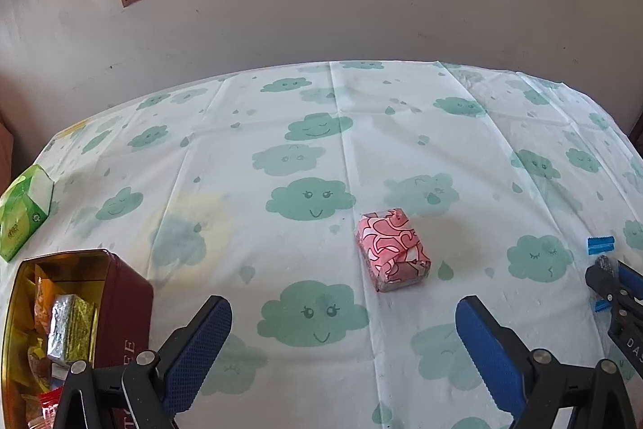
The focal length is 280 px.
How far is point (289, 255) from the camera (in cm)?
18.9
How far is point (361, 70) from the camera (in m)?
0.364
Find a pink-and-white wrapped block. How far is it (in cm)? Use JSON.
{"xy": [393, 255], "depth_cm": 15.9}
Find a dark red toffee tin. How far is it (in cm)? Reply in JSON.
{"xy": [120, 300], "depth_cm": 12.9}
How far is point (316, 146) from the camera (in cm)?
25.9
